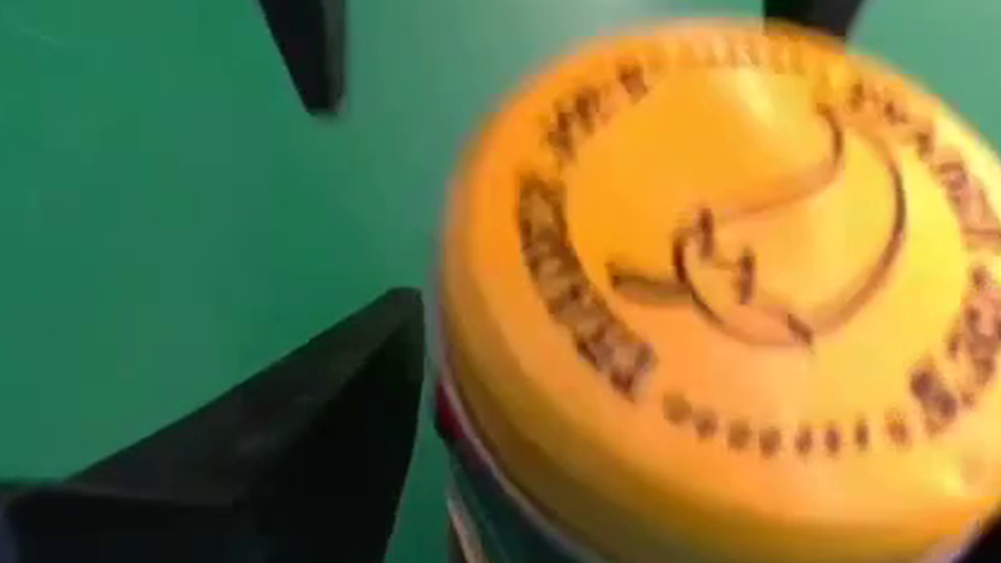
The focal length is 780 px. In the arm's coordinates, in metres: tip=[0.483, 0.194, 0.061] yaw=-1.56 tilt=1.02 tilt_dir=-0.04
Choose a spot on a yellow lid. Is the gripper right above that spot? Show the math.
Yellow lid: pixel (760, 315)
Where the gripper would land: (611, 331)
Gap right in the image: about 0.003 m
Gap up in the image: about -0.023 m (measured in the arm's xy plane; from this camera angle, the point appears above the landing spot)
Image right, in the arm's axes = (cos(yaw), sin(yaw)) = (cos(-1.56), sin(-1.56)) = (0.011, -1.000)
Image up, in the arm's axes = (-sin(yaw), cos(yaw)) = (1.000, 0.011)
Move = gap right * image right + gap up * image up = 0.003 * (0.011, -1.000) + (-0.023) * (1.000, 0.011) = (-0.023, -0.003) m
Goal = tip + move = (0.483, 0.194) + (-0.023, -0.003) = (0.460, 0.191) m
Distance to move = sqrt((-0.023)^2 + (-0.003)^2) = 0.023 m
Lined up (within 0.02 m)? 0.023 >= 0.02, so no
